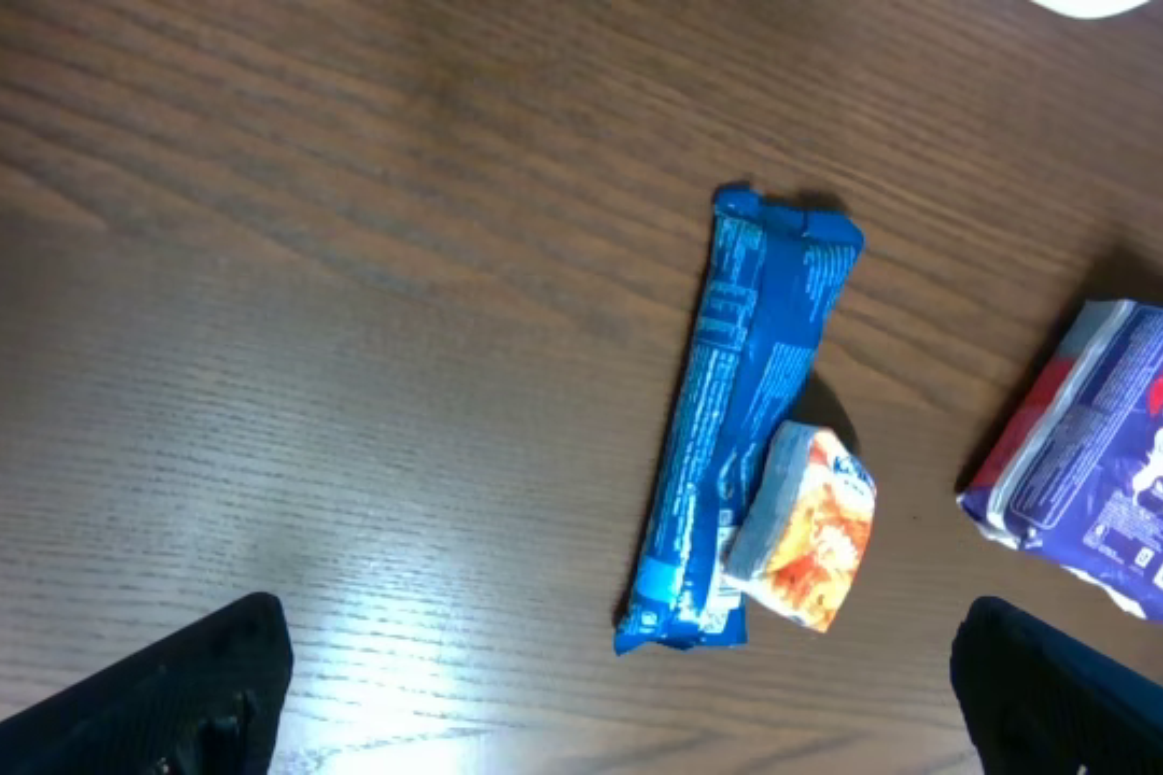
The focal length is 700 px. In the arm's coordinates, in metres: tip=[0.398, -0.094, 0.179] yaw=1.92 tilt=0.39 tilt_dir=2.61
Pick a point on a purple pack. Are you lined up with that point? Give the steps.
Purple pack: pixel (1131, 472)
Going straight down, the gripper lands at: (465, 377)
Offset right in the image ≈ 0.288 m
Offset up in the image ≈ -0.045 m
Image right, in the arm's axes = (cos(yaw), sin(yaw)) = (cos(1.92), sin(1.92)) = (-0.342, 0.940)
Image up, in the arm's axes = (-sin(yaw), cos(yaw)) = (-0.940, -0.342)
Move = offset right × image right + offset up × image up = 0.288 × (-0.342, 0.940) + (-0.045) × (-0.940, -0.342) = (-0.056, 0.286) m
New position = tip + move = (0.398, -0.094) + (-0.056, 0.286) = (0.342, 0.192) m
Length of the move = √((-0.056)² + 0.286²) = 0.291 m
Lined up (within 0.02 m)? 0.291 ≥ 0.02, so no
